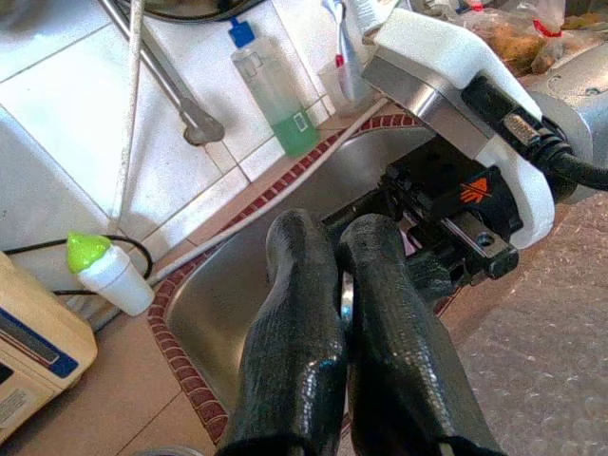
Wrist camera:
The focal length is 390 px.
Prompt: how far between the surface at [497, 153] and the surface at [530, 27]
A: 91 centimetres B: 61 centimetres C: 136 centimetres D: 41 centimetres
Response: D

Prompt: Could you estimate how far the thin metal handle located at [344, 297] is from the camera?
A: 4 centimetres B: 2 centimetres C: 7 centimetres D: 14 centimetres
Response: C

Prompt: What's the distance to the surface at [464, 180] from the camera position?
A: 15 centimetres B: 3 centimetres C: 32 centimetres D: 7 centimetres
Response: A

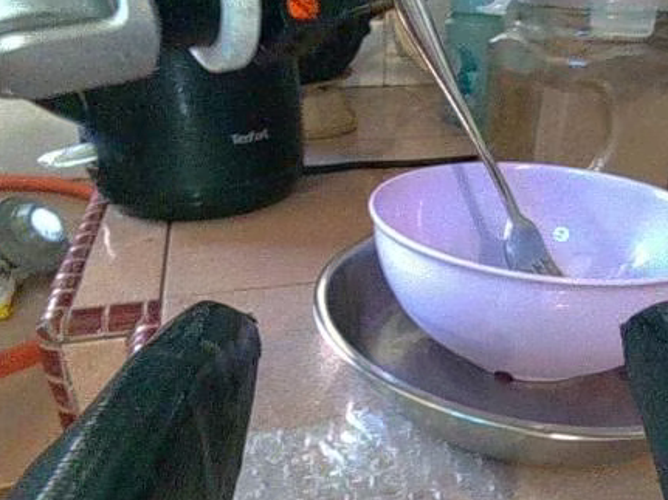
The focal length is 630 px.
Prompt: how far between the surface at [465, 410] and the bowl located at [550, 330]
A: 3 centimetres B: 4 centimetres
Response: B

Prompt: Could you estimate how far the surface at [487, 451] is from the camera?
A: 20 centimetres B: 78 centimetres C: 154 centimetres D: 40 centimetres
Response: A

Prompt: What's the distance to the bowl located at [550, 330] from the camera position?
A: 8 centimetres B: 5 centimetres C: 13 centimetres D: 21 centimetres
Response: D

